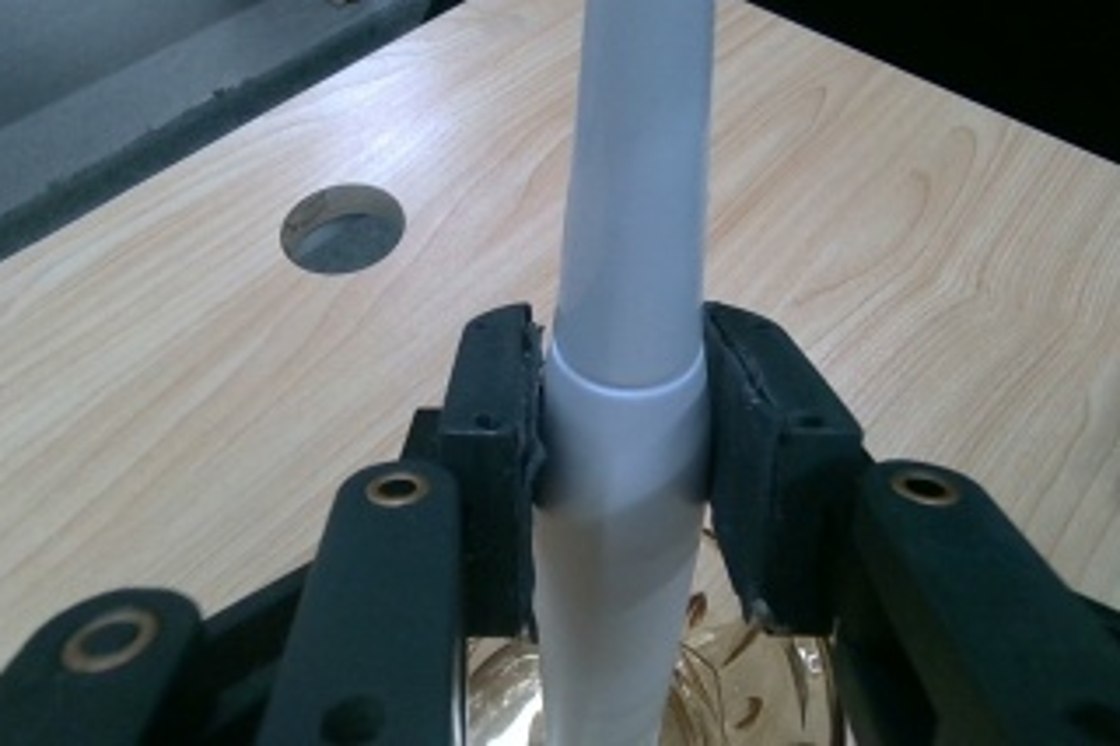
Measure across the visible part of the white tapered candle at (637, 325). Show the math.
Real span ≈ 1.7 cm
Edge pixels: (554, 321), (701, 329)
Apparent span = sqrt((701 - 554)^2 + (329 - 321)^2) = 147 px
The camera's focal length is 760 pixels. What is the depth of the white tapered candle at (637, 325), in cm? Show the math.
Distance = focal length * real span / apparent span = 760 * 1.7 / 147 = 8.8 cm
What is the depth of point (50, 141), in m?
1.250
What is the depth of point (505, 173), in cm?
32.4
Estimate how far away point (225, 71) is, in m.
1.367
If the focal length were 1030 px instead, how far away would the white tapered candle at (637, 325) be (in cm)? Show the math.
Distance = focal length * real span / apparent span = 1030 * 1.7 / 147 = 11.9 cm
